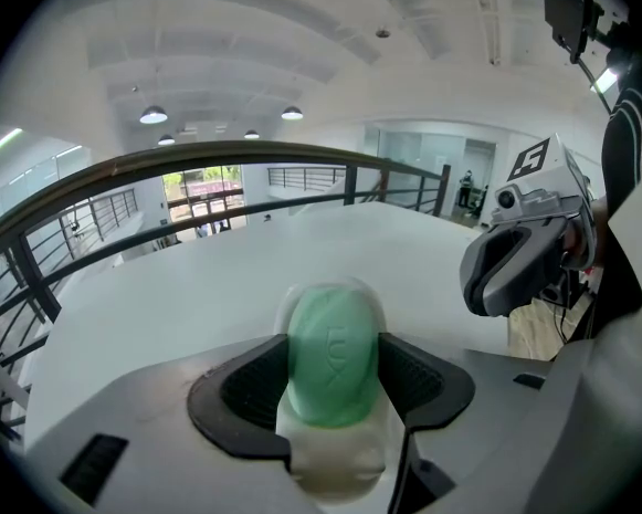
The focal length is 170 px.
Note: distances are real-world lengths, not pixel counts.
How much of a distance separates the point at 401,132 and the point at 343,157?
5.916 m

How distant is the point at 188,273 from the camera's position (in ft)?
0.939

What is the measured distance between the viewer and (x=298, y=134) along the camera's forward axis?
17.661 ft

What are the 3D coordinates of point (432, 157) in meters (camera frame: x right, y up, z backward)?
(3.533, 3.194, -4.203)

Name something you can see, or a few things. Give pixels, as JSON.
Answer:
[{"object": "white soap dish", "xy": [329, 478]}, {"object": "green soap bar", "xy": [332, 348]}]

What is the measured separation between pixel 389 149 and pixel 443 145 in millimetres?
1894

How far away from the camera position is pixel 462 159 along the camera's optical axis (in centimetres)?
359.7

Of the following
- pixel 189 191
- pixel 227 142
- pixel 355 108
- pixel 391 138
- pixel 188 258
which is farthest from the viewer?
pixel 189 191

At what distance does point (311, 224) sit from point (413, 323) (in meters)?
0.438

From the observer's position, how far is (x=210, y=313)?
20.6 centimetres

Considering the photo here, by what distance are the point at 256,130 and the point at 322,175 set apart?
11.841ft

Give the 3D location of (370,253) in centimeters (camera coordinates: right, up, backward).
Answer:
(11.4, 0.8, -37.3)

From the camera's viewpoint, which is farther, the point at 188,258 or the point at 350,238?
the point at 350,238

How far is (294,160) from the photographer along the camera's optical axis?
65.3cm

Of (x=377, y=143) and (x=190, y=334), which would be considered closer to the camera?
(x=190, y=334)

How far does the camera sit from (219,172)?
644.5 cm

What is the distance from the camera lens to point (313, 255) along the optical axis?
0.361 meters

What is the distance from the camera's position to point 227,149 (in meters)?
0.457
